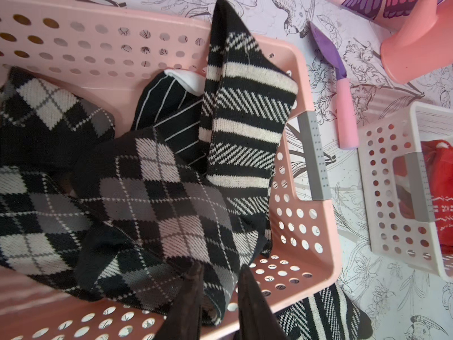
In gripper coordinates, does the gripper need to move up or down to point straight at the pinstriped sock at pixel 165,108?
up
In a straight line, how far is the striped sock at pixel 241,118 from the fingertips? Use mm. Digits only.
122
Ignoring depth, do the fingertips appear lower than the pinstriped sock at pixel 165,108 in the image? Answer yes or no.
yes
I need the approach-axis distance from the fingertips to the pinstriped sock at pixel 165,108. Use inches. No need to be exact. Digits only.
6
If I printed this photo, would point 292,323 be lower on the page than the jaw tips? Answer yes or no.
yes
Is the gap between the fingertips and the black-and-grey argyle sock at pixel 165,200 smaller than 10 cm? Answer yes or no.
yes
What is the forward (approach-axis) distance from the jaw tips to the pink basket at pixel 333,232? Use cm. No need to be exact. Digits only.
6
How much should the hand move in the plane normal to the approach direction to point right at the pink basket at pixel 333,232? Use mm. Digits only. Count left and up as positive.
[-99, -37]
